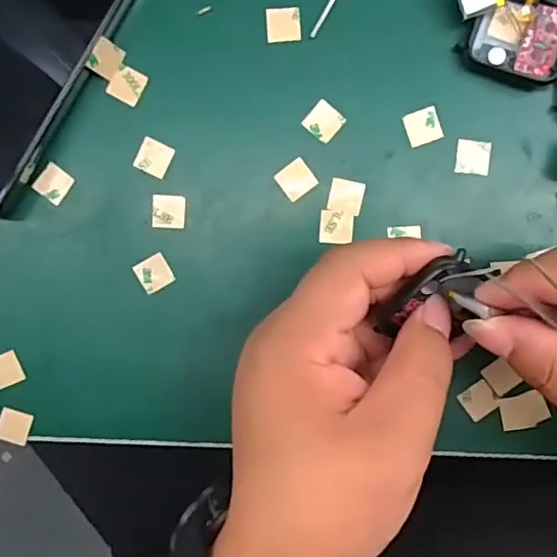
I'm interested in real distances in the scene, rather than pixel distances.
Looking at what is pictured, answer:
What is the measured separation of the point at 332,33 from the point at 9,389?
0.228 m

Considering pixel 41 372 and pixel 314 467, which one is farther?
pixel 41 372

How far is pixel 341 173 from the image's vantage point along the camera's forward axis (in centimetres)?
26.8

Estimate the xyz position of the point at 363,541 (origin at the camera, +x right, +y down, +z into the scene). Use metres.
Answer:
(0.029, 0.089, 0.198)

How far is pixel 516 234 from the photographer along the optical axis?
0.266m

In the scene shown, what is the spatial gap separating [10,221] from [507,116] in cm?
23.8

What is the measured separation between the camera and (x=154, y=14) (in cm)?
26.3

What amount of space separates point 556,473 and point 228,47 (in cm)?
24.9

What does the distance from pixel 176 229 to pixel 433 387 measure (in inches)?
5.41

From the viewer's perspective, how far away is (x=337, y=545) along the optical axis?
0.195m

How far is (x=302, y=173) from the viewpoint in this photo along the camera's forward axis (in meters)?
0.268

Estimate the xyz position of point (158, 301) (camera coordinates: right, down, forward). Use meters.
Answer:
(-0.057, 0.011, 0.273)

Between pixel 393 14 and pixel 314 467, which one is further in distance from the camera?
pixel 393 14

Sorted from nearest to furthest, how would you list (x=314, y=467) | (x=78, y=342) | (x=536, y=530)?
(x=314, y=467) < (x=536, y=530) < (x=78, y=342)

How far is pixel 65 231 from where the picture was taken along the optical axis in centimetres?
27.5

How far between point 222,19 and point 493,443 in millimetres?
235

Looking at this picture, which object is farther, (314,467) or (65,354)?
(65,354)

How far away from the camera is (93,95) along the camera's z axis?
26.8 cm

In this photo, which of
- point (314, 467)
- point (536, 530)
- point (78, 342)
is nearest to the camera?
point (314, 467)

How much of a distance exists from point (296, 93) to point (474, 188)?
94mm

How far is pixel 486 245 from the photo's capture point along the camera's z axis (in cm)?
26.8

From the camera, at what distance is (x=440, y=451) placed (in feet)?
0.891

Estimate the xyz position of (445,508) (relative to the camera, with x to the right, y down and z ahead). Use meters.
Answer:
(0.075, 0.102, 0.260)
